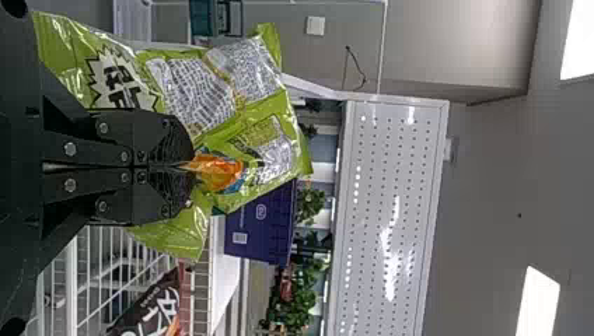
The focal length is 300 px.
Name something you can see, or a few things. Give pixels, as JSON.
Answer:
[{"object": "green bag", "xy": [273, 150]}]

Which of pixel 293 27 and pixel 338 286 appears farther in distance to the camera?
pixel 293 27

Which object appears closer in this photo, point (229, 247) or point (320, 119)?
point (229, 247)

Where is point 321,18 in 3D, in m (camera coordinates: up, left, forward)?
(1.030, -0.169, 2.102)

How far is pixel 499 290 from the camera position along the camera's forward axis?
219.2cm

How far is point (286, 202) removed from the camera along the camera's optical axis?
1.436m

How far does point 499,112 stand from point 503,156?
0.353 meters

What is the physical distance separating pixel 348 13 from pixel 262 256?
1710 mm

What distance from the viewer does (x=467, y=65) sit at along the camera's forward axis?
6.778 ft

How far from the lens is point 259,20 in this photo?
2125 mm

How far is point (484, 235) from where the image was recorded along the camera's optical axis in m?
2.439

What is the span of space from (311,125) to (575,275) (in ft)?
33.133

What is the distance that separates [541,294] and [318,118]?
9.975 meters

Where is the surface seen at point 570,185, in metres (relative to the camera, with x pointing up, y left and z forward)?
(-0.105, -1.538, 1.688)

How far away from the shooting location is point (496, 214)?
2304 mm

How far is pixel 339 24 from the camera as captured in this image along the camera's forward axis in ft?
6.918

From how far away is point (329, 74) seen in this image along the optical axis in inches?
85.31

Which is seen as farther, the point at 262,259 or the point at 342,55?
the point at 342,55
